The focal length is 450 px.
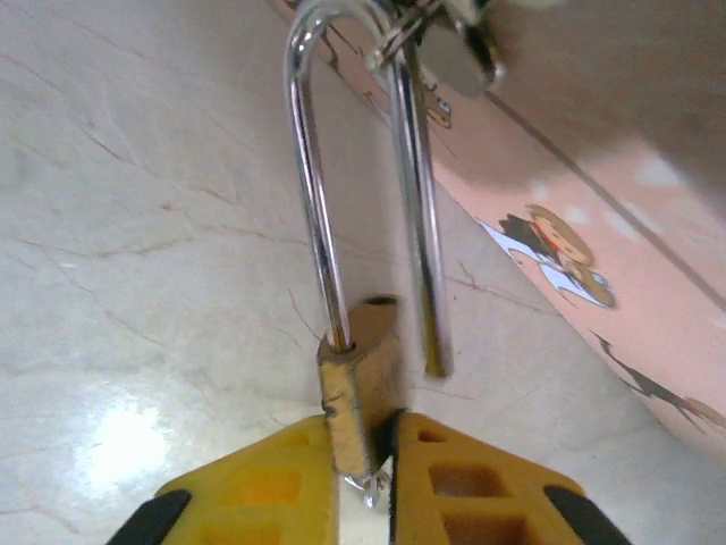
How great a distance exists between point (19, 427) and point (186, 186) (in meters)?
0.070

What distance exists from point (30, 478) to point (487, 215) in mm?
124

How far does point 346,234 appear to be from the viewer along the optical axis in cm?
10.7

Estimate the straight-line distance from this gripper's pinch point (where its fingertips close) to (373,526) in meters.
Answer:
0.035

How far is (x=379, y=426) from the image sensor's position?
8.9 cm

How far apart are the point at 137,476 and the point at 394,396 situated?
0.067m

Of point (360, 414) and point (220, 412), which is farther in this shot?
point (220, 412)

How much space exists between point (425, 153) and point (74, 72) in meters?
0.090

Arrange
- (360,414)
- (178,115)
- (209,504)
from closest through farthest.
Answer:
1. (209,504)
2. (360,414)
3. (178,115)

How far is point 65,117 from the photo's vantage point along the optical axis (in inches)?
4.01

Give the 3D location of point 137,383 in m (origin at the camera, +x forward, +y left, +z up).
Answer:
(0.107, 0.053, -0.026)

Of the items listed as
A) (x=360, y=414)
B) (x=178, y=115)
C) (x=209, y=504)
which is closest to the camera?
(x=209, y=504)

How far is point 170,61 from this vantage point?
0.336 ft

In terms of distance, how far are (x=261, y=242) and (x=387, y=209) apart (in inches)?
1.23

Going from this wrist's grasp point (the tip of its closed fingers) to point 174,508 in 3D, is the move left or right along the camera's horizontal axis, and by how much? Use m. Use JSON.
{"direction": "left", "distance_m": 0.026}

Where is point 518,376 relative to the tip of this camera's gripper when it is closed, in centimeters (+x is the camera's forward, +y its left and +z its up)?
(1.9, -3.9, 0.9)

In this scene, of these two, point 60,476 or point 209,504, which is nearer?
point 209,504

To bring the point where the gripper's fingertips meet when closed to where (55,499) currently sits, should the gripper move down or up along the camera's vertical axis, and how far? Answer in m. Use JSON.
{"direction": "down", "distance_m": 0.019}

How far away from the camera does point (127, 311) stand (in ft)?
0.346

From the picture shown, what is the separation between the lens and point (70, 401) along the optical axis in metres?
0.106

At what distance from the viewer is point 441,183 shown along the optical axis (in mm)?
105

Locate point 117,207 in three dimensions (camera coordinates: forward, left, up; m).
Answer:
(0.104, 0.056, 0.016)

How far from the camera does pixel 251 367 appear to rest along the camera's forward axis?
10.8cm

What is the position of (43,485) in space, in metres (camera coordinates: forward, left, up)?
(0.107, 0.076, -0.051)

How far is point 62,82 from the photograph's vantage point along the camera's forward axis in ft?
0.332

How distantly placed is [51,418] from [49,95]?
2.98 inches

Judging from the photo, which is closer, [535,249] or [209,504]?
[209,504]
